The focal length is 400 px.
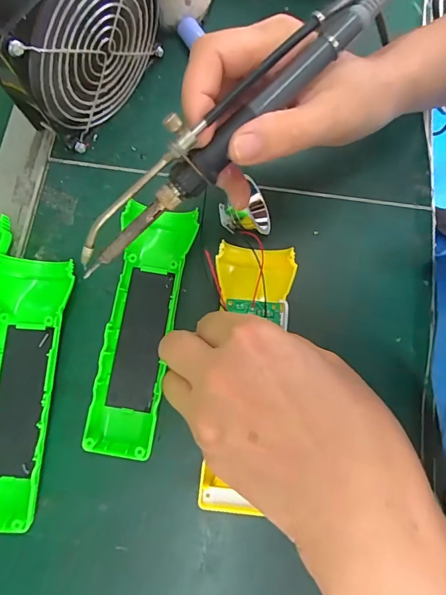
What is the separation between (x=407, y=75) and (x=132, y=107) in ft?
0.670

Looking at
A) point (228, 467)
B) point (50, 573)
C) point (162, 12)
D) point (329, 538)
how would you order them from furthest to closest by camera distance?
point (162, 12), point (50, 573), point (228, 467), point (329, 538)

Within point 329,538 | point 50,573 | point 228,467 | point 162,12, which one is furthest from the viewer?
point 162,12

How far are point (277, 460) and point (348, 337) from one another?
0.139 m

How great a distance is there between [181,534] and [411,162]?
0.307 metres

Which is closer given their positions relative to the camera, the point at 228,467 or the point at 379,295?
the point at 228,467

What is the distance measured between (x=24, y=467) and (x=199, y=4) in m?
0.364

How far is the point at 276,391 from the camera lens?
0.549 ft

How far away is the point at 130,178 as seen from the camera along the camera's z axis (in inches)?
11.69

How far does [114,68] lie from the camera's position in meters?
0.262

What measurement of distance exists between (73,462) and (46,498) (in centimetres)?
2.4

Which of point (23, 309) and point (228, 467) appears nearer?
point (228, 467)

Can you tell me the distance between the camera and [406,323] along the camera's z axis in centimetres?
28.4

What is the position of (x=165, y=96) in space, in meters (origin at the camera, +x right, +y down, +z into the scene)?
(-0.048, -0.168, 0.310)

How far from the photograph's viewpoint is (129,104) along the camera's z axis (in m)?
0.306

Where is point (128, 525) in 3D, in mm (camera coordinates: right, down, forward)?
(-59, 139, 265)

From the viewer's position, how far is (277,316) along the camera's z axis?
0.846 feet

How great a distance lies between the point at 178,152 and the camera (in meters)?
0.177

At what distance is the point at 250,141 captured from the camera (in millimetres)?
177

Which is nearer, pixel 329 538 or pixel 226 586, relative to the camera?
pixel 329 538

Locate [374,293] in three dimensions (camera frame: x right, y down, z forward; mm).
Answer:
(109, -5, 288)

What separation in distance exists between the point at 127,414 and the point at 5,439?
3.24 inches

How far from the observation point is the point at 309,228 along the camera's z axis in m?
0.294
